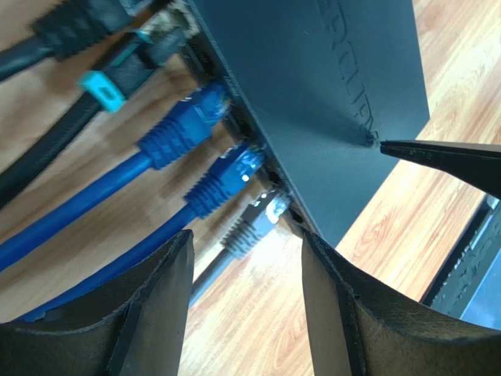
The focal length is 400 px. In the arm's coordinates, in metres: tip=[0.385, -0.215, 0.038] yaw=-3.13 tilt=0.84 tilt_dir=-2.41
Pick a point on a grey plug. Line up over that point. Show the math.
Grey plug: pixel (254, 228)
Going straight down, the gripper lands at: (204, 220)
Offset right in the picture ≈ 0.014 m
Offset up in the picture ≈ -0.002 m
Picture right, in the arm's axes = (cos(yaw), sin(yaw)) = (cos(-3.13), sin(-3.13)) = (-1.000, -0.012)
Picture up, in the arm's axes = (-sin(yaw), cos(yaw)) = (0.012, -1.000)
Move = offset right × picture right + offset up × picture up = 0.014 × (-1.000, -0.012) + (-0.002) × (0.012, -1.000) = (-0.014, 0.002) m
Goal = tip + move = (0.385, -0.215) + (-0.014, 0.002) = (0.371, -0.213) m
Length of the move = √((-0.014)² + 0.002²) = 0.014 m
Already lined up (within 0.02 m)? 0.014 < 0.02, so yes
